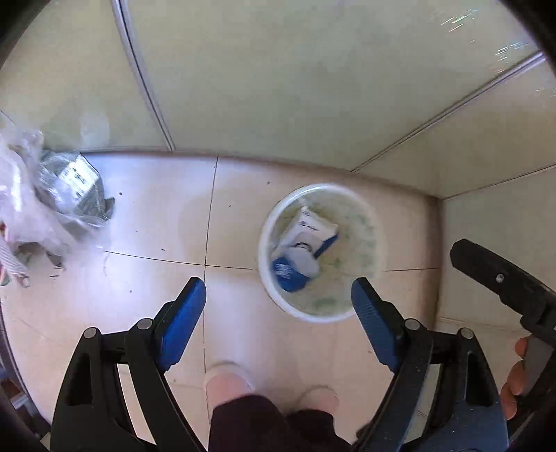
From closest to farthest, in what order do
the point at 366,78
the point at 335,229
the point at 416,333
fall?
the point at 416,333 → the point at 366,78 → the point at 335,229

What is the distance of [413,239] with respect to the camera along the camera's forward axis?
466 millimetres

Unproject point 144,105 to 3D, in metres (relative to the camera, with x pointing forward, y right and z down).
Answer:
(0.216, -0.184, -0.162)

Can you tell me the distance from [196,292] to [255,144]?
0.30 meters

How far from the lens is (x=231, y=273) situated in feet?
1.18

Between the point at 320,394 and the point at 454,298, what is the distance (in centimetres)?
39.8

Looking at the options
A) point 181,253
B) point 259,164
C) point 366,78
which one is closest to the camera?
point 366,78

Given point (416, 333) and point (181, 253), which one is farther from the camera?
point (181, 253)

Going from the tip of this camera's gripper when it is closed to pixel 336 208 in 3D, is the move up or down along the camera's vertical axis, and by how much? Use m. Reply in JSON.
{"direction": "up", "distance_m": 0.058}

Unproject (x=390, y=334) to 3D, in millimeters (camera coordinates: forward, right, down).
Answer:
(65, 42, 41)

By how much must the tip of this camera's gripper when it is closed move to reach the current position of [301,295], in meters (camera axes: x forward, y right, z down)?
(0.149, 0.031, 0.062)

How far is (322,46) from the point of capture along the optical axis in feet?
0.46

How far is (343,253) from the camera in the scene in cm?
29.7

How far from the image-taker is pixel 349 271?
29.1 centimetres

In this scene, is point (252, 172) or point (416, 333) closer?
point (416, 333)

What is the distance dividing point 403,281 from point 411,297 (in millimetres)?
62

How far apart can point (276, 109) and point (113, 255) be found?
0.37 meters

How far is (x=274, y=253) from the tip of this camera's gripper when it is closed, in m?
0.15

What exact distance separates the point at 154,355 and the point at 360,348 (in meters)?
0.48

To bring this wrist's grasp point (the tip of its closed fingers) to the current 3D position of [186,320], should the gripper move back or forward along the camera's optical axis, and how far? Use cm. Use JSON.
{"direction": "back", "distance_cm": 4.9}

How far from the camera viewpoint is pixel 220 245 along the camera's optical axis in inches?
14.19

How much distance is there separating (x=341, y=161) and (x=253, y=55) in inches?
10.63

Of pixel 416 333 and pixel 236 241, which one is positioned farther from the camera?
pixel 236 241

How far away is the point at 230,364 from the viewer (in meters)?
0.34

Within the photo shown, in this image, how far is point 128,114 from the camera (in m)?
0.23

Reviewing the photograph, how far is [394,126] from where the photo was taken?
0.803 feet

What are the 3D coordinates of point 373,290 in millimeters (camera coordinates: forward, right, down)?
(92, 45, 32)
